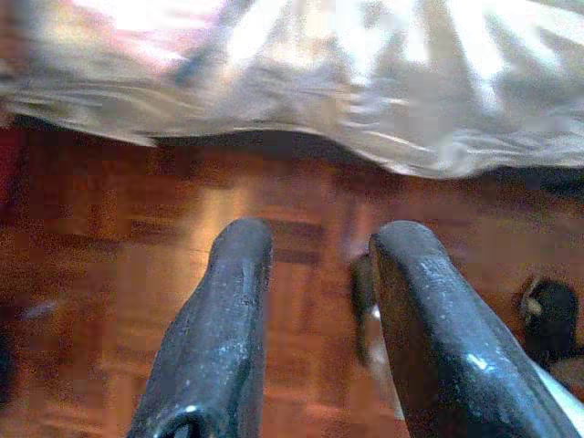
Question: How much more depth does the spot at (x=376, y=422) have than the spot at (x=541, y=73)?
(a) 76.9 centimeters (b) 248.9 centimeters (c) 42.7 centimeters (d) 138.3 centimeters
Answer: c

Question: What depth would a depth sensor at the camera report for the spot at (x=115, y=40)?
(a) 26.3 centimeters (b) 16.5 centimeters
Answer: a

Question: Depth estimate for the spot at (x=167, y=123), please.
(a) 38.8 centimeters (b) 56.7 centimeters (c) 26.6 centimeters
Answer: a

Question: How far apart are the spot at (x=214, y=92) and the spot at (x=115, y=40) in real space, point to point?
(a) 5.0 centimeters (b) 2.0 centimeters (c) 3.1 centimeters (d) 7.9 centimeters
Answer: d

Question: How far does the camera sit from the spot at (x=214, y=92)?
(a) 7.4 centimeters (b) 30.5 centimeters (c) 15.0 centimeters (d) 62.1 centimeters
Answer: b

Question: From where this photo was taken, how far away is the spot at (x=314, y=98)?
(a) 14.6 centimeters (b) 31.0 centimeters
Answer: b

